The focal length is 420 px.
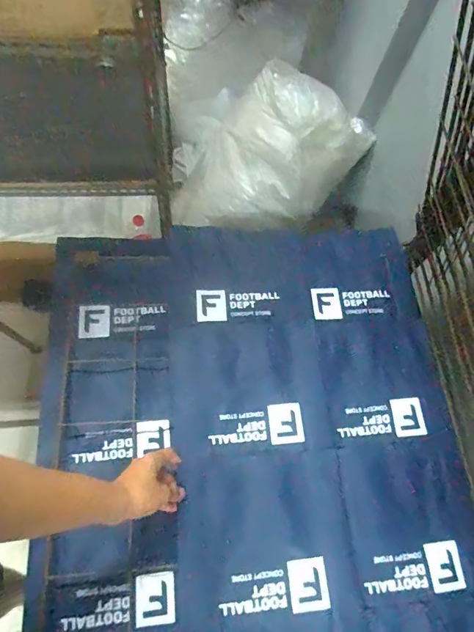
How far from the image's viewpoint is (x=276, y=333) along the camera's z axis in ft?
2.400

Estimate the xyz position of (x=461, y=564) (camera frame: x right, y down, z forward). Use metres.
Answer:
(0.328, 0.362, 0.607)

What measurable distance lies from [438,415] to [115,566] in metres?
0.549

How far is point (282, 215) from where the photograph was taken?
1.212m

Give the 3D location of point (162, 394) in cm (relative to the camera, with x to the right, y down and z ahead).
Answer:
(-12.4, 13.0, 69.1)

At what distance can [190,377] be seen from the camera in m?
0.702

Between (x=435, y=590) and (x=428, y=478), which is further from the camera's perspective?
(x=428, y=478)

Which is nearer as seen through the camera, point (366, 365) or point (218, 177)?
point (366, 365)

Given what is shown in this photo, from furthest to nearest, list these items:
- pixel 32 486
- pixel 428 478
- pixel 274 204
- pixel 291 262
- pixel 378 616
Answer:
1. pixel 291 262
2. pixel 274 204
3. pixel 428 478
4. pixel 378 616
5. pixel 32 486

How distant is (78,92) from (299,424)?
828 mm

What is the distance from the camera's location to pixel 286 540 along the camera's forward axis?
1.967 feet

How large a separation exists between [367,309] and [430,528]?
36.3 cm

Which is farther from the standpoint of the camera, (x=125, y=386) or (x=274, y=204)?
(x=274, y=204)

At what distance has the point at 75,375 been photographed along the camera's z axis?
692 mm

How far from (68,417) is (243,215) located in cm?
78.8

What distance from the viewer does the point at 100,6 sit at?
93.5 centimetres

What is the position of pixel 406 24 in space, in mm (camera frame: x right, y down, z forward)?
(418, -721, 1030)

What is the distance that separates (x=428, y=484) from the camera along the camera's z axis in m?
0.650

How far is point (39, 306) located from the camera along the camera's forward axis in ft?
4.523

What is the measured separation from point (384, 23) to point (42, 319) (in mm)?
1502

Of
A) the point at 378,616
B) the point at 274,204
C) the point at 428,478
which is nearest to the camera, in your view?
the point at 378,616

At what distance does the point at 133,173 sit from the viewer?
3.582 feet

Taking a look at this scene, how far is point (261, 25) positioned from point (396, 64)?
0.493 metres
